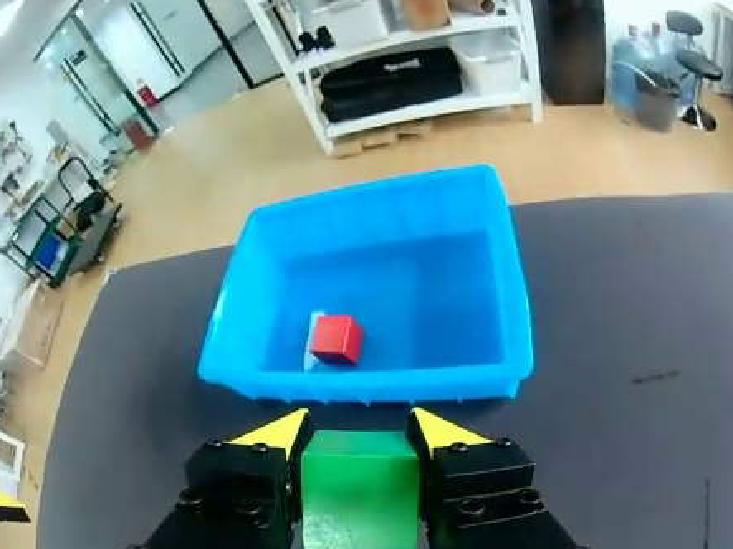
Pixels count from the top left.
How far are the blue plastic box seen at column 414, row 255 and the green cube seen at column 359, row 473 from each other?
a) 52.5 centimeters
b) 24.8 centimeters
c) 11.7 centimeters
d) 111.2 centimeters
b
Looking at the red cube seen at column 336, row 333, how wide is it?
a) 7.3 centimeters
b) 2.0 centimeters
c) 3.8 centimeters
c
